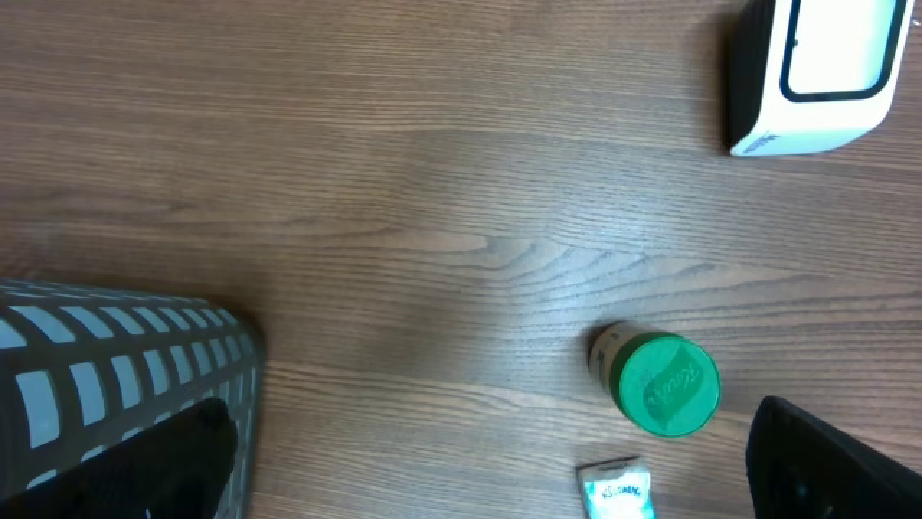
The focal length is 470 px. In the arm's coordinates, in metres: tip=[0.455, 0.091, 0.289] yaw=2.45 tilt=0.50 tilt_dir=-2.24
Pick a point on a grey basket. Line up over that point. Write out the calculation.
Grey basket: pixel (117, 355)
Spot straight below the gripper: (466, 317)
Error right in the image ≈ -0.150 m
Error up in the image ≈ -0.004 m
Image right, in the arm's axes = (cos(yaw), sin(yaw)) = (cos(2.45), sin(2.45)) = (-0.770, 0.638)
Image up, in the arm's axes = (-sin(yaw), cos(yaw)) = (-0.638, -0.770)
Move = error right × image right + error up × image up = -0.150 × (-0.770, 0.638) + (-0.004) × (-0.638, -0.770) = (0.118, -0.093) m
New position = tip + move = (0.455, 0.091) + (0.118, -0.093) = (0.573, -0.002) m
Length of the move = √(0.118² + (-0.093)²) = 0.150 m
Lined up before the move (within 0.02 m)? 0.150 ≥ 0.02, so no
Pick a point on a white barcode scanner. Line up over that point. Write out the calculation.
White barcode scanner: pixel (814, 48)
Spot straight below the gripper: (466, 317)
Error right in the image ≈ 0.231 m
Error up in the image ≈ 0.186 m
Image right, in the arm's axes = (cos(yaw), sin(yaw)) = (cos(2.45), sin(2.45)) = (-0.770, 0.638)
Image up, in the arm's axes = (-sin(yaw), cos(yaw)) = (-0.638, -0.770)
Move = error right × image right + error up × image up = 0.231 × (-0.770, 0.638) + 0.186 × (-0.638, -0.770) = (-0.297, 0.004) m
New position = tip + move = (0.455, 0.091) + (-0.297, 0.004) = (0.158, 0.095) m
Length of the move = √((-0.297)² + 0.004²) = 0.297 m
Lined up before the move (within 0.02 m)? 0.297 ≥ 0.02, so no
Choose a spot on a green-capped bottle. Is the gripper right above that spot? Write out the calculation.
Green-capped bottle: pixel (654, 369)
Spot straight below the gripper: (466, 317)
Error right in the image ≈ 0.120 m
Error up in the image ≈ -0.026 m
Image right, in the arm's axes = (cos(yaw), sin(yaw)) = (cos(2.45), sin(2.45)) = (-0.770, 0.638)
Image up, in the arm's axes = (-sin(yaw), cos(yaw)) = (-0.638, -0.770)
Move = error right × image right + error up × image up = 0.120 × (-0.770, 0.638) + (-0.026) × (-0.638, -0.770) = (-0.076, 0.097) m
New position = tip + move = (0.455, 0.091) + (-0.076, 0.097) = (0.379, 0.188) m
Length of the move = √((-0.076)² + 0.097²) = 0.123 m
Lined up (within 0.02 m)? 0.123 ≥ 0.02, so no
